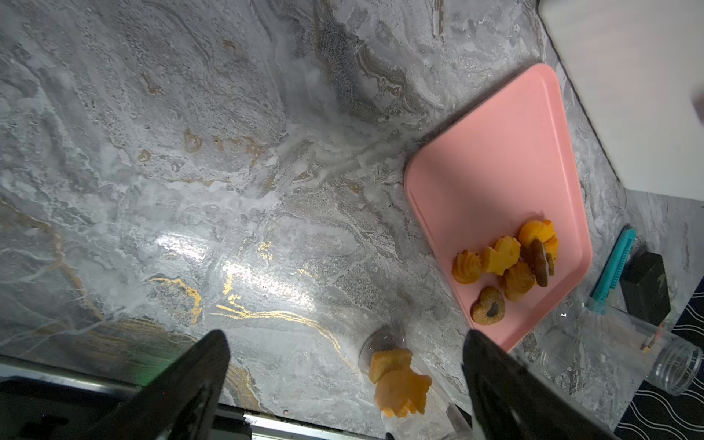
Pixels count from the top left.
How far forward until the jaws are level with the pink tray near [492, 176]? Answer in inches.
Estimated 8.2 in.
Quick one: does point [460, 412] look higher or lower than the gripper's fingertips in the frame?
In the frame, point [460, 412] appears lower than the gripper's fingertips.
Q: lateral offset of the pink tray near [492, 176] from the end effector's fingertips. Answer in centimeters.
Maybe 17.0 cm to the right.
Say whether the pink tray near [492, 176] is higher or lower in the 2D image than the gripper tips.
The pink tray near [492, 176] is higher in the 2D image.
